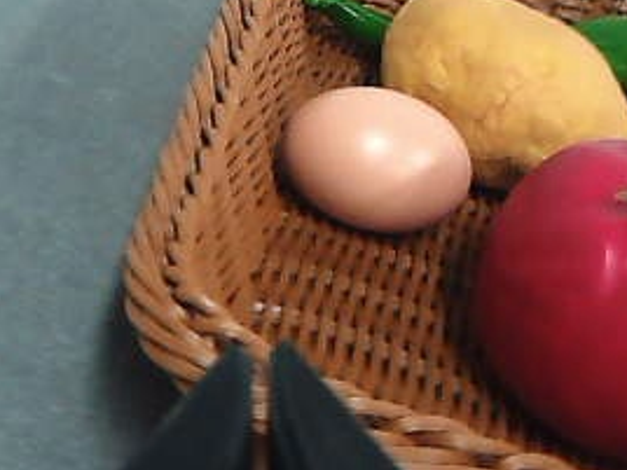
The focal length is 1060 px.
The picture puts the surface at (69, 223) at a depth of 30.7 cm.
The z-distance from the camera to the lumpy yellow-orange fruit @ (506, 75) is 34.3 cm.
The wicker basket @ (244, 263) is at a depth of 29.6 cm.
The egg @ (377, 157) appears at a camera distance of 31.3 cm.
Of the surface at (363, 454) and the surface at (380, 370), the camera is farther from the surface at (380, 370).
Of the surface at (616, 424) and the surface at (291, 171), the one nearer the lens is the surface at (616, 424).
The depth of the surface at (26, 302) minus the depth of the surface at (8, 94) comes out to -6.3 cm.
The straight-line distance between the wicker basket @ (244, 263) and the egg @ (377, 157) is 5.2 cm.
